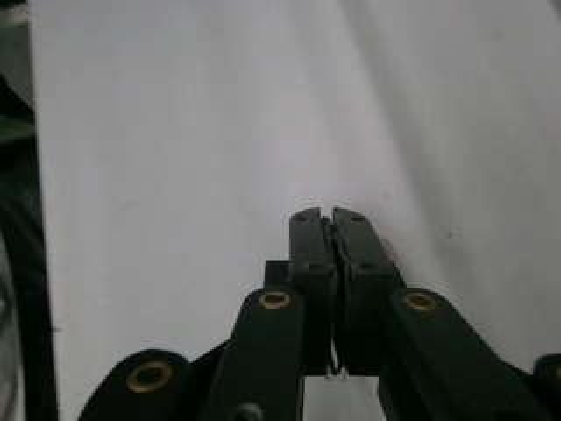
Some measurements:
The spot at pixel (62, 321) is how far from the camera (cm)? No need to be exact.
13 cm
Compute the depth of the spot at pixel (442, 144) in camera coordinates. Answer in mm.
122 mm
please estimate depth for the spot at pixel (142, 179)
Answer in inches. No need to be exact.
5 in
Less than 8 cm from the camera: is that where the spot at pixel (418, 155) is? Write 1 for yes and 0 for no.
0
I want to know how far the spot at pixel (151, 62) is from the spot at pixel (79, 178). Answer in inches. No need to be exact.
2 in
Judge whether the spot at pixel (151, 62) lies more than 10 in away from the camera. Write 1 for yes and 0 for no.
0
